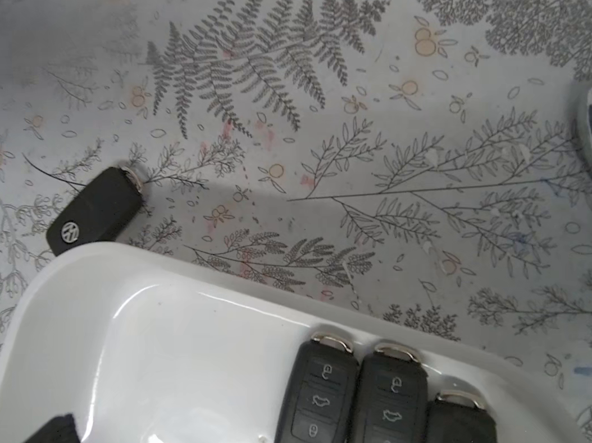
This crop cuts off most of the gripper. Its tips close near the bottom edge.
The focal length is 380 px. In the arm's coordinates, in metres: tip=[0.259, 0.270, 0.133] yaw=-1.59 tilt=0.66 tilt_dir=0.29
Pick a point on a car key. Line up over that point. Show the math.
Car key: at (392, 383)
Going straight down, the gripper lands at: (304, 363)
Offset right in the image ≈ 0.042 m
Offset up in the image ≈ -0.007 m
Image right, in the arm's axes = (cos(yaw), sin(yaw)) = (cos(-1.59), sin(-1.59)) = (-0.019, -1.000)
Image up, in the arm's axes = (-sin(yaw), cos(yaw)) = (1.000, -0.019)
Move = offset right × image right + offset up × image up = 0.042 × (-0.019, -1.000) + (-0.007) × (1.000, -0.019) = (-0.008, -0.042) m
Goal = tip + move = (0.259, 0.270) + (-0.008, -0.042) = (0.251, 0.228) m
Length of the move = √((-0.008)² + (-0.042)²) = 0.043 m
Lined up already (within 0.02 m)? 0.043 ≥ 0.02, so no
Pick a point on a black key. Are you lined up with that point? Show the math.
Black key: at (314, 418)
Going straight down, the gripper lands at: (304, 363)
Offset right in the image ≈ 0.004 m
Offset up in the image ≈ -0.024 m
Image right, in the arm's axes = (cos(yaw), sin(yaw)) = (cos(-1.59), sin(-1.59)) = (-0.019, -1.000)
Image up, in the arm's axes = (-sin(yaw), cos(yaw)) = (1.000, -0.019)
Move = offset right × image right + offset up × image up = 0.004 × (-0.019, -1.000) + (-0.024) × (1.000, -0.019) = (-0.024, -0.004) m
Goal = tip + move = (0.259, 0.270) + (-0.024, -0.004) = (0.235, 0.266) m
Length of the move = √((-0.024)² + (-0.004)²) = 0.024 m
Lined up (within 0.02 m)? 0.024 ≥ 0.02, so no
